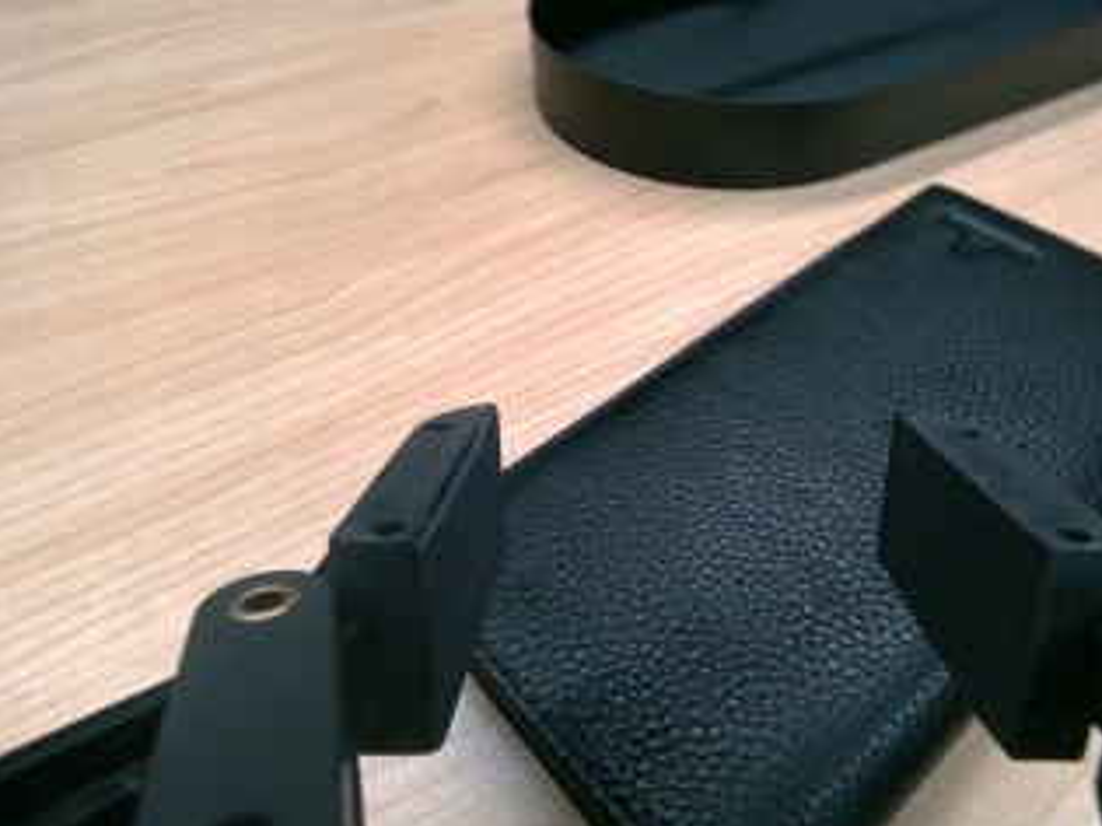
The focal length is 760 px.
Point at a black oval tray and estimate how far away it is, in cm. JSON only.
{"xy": [732, 71], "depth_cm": 31.4}
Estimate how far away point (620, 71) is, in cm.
31.1
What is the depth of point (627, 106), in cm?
24.1
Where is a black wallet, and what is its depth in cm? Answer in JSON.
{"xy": [711, 673], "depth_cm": 13.0}
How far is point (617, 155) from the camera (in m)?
0.257
